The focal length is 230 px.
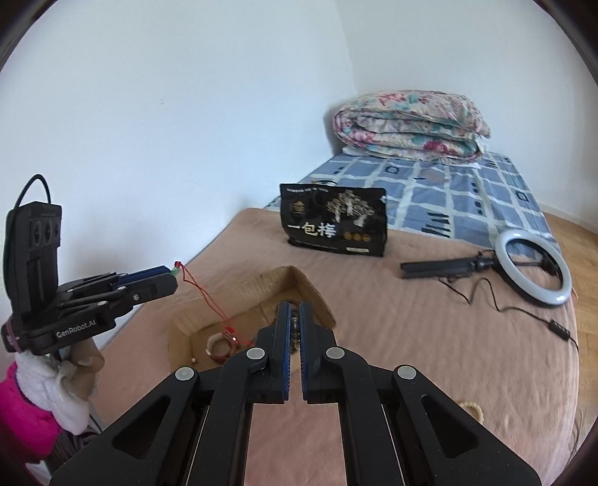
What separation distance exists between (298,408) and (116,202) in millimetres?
551

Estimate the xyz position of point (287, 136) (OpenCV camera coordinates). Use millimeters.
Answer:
(-25, -437, 827)

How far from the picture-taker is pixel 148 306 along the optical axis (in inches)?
19.25

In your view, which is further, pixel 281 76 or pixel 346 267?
pixel 281 76

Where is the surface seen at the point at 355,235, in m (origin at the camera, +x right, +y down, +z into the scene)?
(0.126, -0.026, 0.461)

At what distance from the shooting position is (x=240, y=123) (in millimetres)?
641

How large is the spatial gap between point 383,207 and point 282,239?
0.898 ft

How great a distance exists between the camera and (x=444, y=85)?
0.872 m

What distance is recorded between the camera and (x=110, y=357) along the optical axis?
1.237ft

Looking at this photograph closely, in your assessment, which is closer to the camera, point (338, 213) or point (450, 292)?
point (450, 292)

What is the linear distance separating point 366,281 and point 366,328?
108mm

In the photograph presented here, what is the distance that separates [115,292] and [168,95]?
0.550 metres

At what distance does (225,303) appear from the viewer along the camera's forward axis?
0.406m

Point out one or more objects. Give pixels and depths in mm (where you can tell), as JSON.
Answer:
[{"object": "box", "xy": [258, 288], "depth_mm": 423}, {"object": "bangle", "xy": [220, 345]}]

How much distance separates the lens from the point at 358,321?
1.192 feet

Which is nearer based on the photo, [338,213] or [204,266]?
[338,213]

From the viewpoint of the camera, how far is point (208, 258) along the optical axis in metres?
0.592

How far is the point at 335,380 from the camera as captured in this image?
0.069 meters
